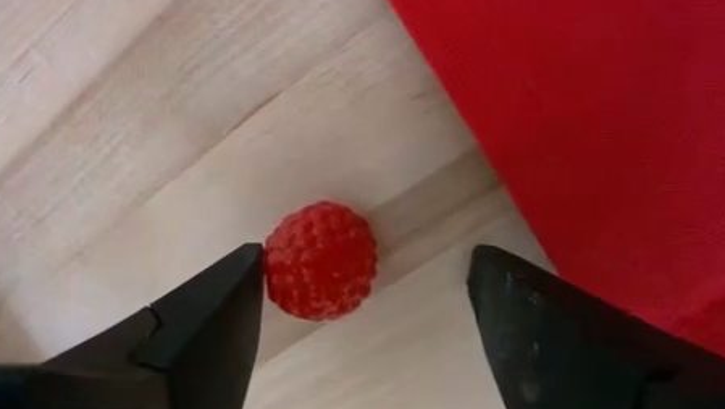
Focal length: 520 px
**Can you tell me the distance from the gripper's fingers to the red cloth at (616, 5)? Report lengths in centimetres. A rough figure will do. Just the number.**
7

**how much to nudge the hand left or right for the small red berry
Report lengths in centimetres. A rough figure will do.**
1 to the left

